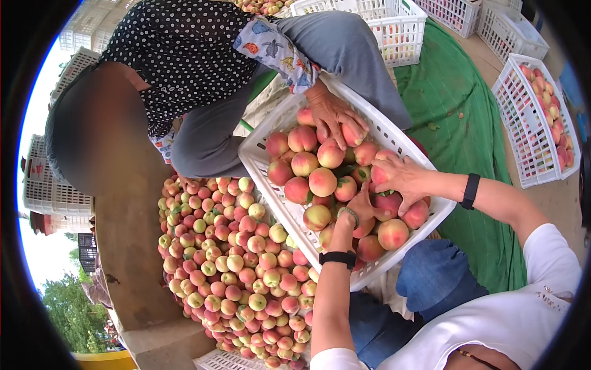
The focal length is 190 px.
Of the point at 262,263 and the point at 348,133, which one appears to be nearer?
the point at 348,133

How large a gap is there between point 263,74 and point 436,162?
2.339ft

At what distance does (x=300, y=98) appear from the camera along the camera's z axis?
0.509 meters

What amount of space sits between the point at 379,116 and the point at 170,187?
1.110 metres

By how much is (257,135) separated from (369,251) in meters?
0.448

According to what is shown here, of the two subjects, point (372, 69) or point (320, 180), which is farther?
point (320, 180)

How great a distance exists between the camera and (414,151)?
0.370 metres

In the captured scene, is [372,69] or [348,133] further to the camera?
[348,133]

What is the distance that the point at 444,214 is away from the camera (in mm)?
324

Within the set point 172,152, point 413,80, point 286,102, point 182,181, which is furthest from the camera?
point 182,181

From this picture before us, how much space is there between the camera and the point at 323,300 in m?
0.265

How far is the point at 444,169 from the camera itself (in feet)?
1.946

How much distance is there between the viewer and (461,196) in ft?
0.797

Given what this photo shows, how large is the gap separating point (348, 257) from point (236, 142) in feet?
1.431

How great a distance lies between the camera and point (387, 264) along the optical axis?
353 millimetres

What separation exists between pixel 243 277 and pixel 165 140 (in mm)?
644

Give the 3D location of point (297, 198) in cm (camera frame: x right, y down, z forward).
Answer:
(-2.4, 3.5, 49.3)

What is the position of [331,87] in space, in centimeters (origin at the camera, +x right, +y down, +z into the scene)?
(7.0, -27.7, 48.4)

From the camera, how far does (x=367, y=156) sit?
0.500m

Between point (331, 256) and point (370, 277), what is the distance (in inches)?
4.99

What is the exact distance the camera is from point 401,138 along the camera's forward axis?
0.389 meters

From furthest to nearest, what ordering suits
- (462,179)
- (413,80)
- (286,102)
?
(413,80)
(286,102)
(462,179)

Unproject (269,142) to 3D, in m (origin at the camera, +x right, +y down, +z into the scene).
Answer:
(-0.109, -0.126, 0.548)
